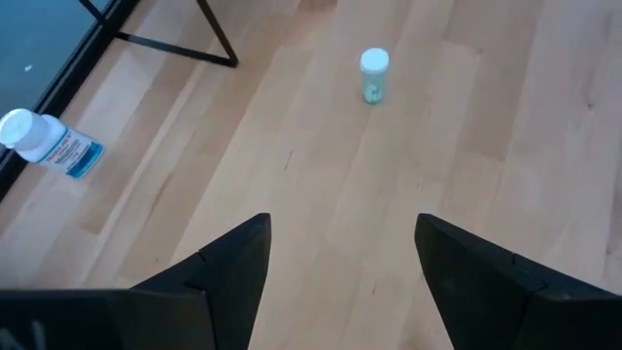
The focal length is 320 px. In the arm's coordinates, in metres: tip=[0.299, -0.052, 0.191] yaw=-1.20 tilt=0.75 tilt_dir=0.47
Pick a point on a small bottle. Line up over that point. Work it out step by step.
Small bottle: pixel (49, 144)
Where the gripper would land: (345, 282)
Offset right in the picture ≈ -0.299 m
Offset up in the picture ≈ 0.131 m
Picture right, in the arm's axes = (cos(yaw), sin(yaw)) = (cos(-1.20), sin(-1.20)) = (0.362, -0.932)
Picture up, in the arm's axes = (-sin(yaw), cos(yaw)) = (0.932, 0.362)
Move = offset right × picture right + offset up × picture up = -0.299 × (0.362, -0.932) + 0.131 × (0.932, 0.362) = (0.014, 0.326) m
New position = tip + move = (0.299, -0.052) + (0.014, 0.326) = (0.313, 0.274) m
Length of the move = √(0.014² + 0.326²) = 0.326 m
Lined up already (within 0.02 m)? 0.326 ≥ 0.02, so no
